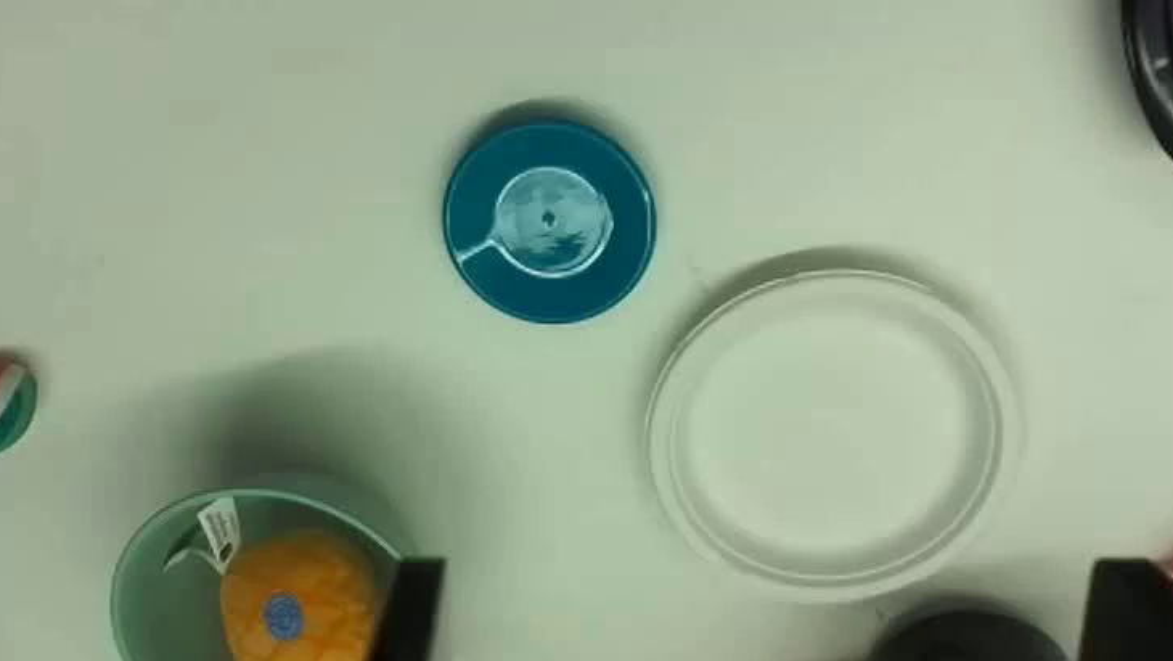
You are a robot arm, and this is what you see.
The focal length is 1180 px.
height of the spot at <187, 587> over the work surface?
The spot at <187, 587> is 52 mm above the work surface.
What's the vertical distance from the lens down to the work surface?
The lens's height over the work surface is 537 mm.
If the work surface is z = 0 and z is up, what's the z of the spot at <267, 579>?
Relative to the work surface, the height of the spot at <267, 579> is 70 mm.
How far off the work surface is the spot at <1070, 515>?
The spot at <1070, 515> is 0 mm above the work surface.
